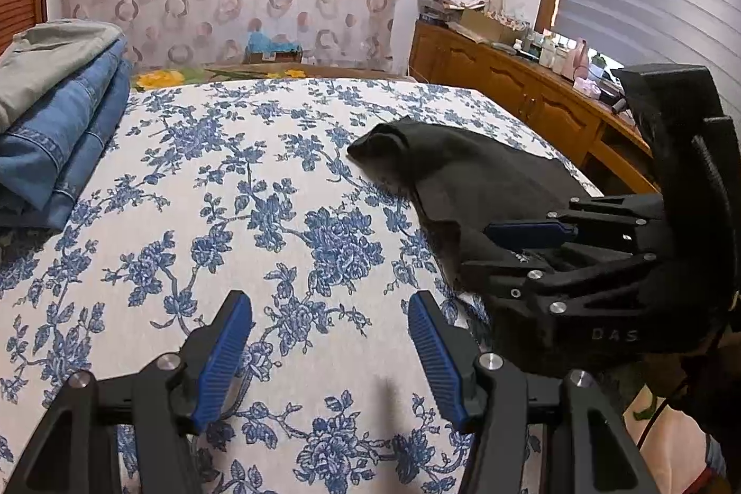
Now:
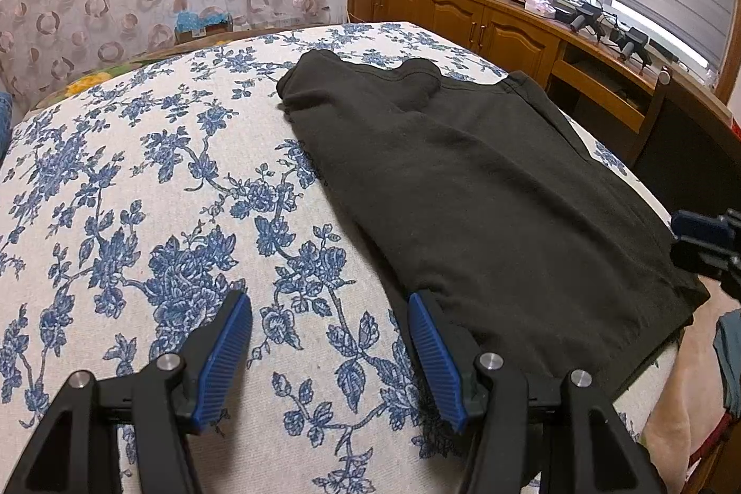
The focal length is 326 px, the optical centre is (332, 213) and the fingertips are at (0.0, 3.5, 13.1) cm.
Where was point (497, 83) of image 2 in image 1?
[542, 154]
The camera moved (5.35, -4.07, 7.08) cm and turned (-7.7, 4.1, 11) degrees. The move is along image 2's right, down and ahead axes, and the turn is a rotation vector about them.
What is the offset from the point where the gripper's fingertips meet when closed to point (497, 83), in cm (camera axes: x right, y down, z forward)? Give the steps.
Same point in image 1: (542, 154)
Lens distortion: too large to triangulate
Depth by eye ≈ 26.1 cm
Right of the camera ≈ 15.6 cm
Down from the camera ≈ -12.3 cm
Offset = (right, down, depth) - fingertips = (15.6, -12.3, 26.1) - (0.0, 3.5, 13.1) = (15.6, -15.8, 13.0) cm
Between the fingers? no
